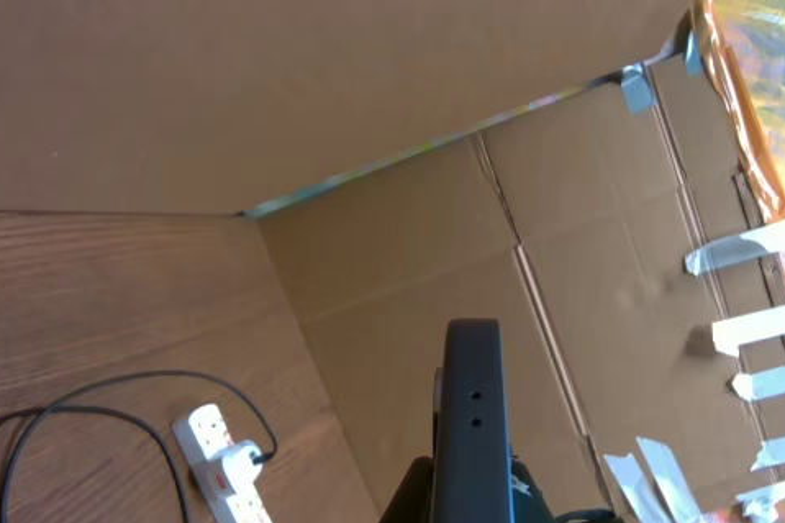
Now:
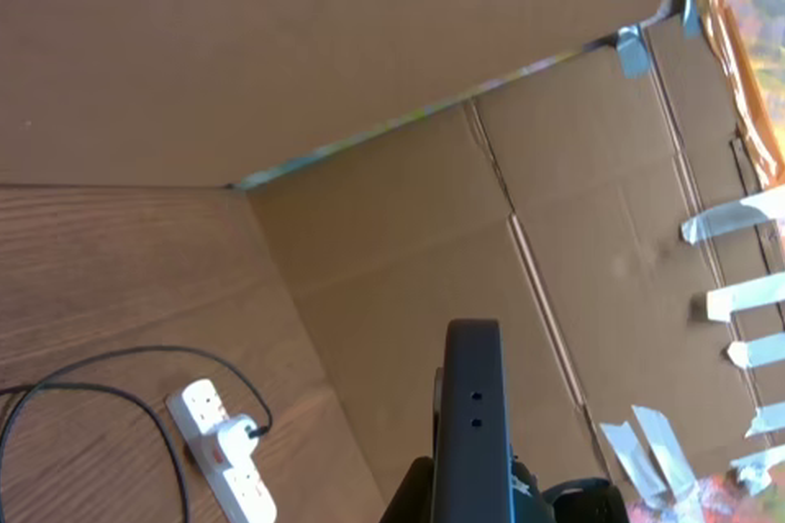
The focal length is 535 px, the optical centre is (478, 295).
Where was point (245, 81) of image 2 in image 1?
[261, 115]
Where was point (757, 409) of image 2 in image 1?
[763, 442]
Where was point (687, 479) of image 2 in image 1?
[692, 513]
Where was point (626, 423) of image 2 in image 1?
[631, 455]
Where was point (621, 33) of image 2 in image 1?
[626, 71]
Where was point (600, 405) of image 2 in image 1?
[604, 437]
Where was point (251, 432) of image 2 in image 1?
[255, 458]
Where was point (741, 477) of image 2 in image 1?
[747, 512]
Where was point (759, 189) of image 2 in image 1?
[762, 223]
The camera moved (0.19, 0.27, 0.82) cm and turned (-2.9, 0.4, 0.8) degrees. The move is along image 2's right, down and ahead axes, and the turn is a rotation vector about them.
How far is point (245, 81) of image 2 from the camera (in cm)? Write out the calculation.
Match in image 1: (261, 115)
Lens distortion: small
With the camera's turn undone = (261, 115) rotated by (2.9, -0.4, -0.8) degrees = (250, 87)
Disparity in y = 87 - 81 = 6 px, too small to triangulate
Estimated depth ~ 49.6 cm
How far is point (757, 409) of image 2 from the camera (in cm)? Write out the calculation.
Match in image 1: (763, 442)
Lens distortion: small
With the camera's turn undone = (763, 442) rotated by (2.9, -0.4, -0.8) degrees = (757, 409)
Disparity in x = 757 - 757 = 0 px, too small to triangulate
Estimated depth ~ 99.1 cm
